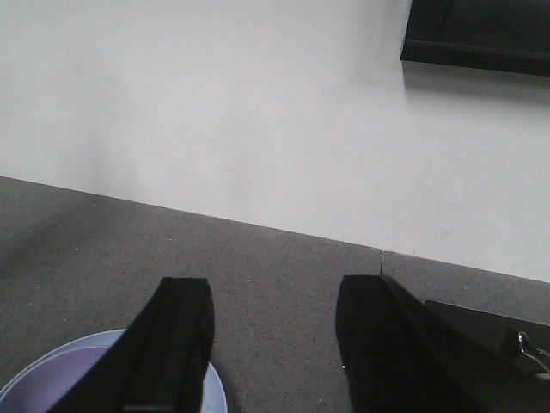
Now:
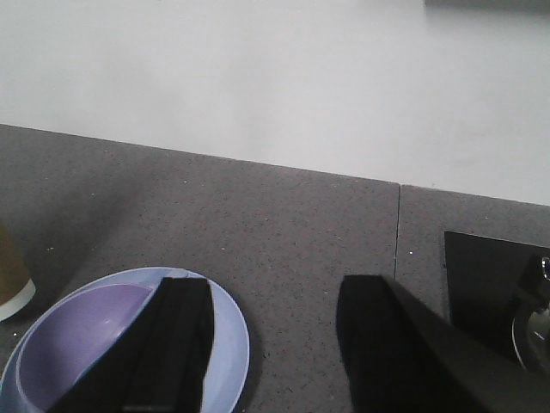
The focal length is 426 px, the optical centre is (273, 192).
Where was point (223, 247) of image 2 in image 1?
hidden
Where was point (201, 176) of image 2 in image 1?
[187, 235]
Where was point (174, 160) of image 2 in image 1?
[161, 217]
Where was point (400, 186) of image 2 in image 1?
[382, 252]
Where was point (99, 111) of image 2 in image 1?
[90, 166]
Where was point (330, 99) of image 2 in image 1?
[316, 166]
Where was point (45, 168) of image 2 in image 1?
[30, 220]
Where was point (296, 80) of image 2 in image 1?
[284, 147]
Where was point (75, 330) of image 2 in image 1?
[47, 395]
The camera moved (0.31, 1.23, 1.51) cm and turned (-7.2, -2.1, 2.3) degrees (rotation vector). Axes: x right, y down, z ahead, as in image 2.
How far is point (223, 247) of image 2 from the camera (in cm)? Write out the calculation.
In image 1: hidden, so can't triangulate
Depth by eye ≈ 56.7 cm
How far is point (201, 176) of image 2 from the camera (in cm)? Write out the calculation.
In image 1: (187, 235)
Lens distortion: small
Corrected for the turn = (187, 235) rotated by (7.2, 2.1, -2.3) degrees = (204, 184)
Shift in y = 184 - 176 = 8 px, too small to triangulate
Depth by eye ≈ 70.5 cm
